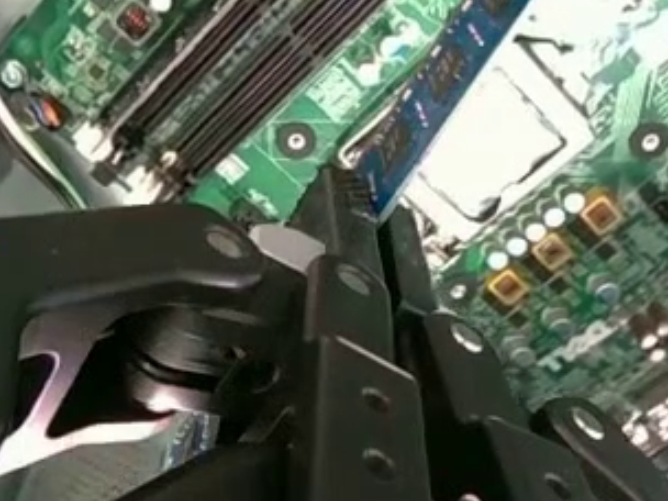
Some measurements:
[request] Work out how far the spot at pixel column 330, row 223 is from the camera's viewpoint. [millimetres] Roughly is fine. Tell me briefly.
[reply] 147 millimeters from the camera.
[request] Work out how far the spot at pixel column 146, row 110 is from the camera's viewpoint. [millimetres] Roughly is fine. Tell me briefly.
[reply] 253 millimeters from the camera.
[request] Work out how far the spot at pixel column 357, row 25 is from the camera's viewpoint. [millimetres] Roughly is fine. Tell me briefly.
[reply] 244 millimeters from the camera.
